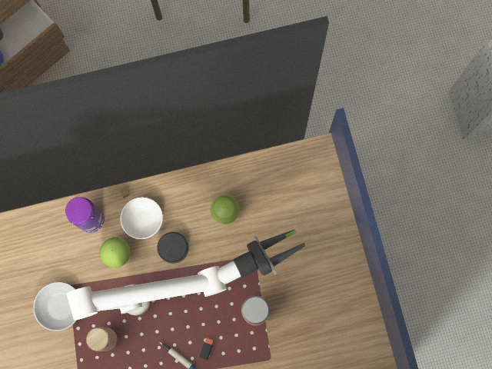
Q: Checking: how far is the marker located at (x=178, y=357) from my camera right now, in feet? Reply in plain English.
A: Close to 6.6 feet.
Q: What distance is the plug located at (x=206, y=349) from the camera at, in feet? Reply in plain English.
A: I'd estimate 6.6 feet.
Q: How far is the bowl located at (x=54, y=307) from where the picture was taken, in feet? Reply in plain English.
A: The depth is 6.7 feet.
Q: Farther one, point (x=263, y=144) or the can located at (x=255, y=310)? Reply in plain English.
A: Looks like point (x=263, y=144).
Q: What is the distance between the camera and point (x=147, y=22), in feet? Reply in plain English.
A: Approximately 10.6 feet.
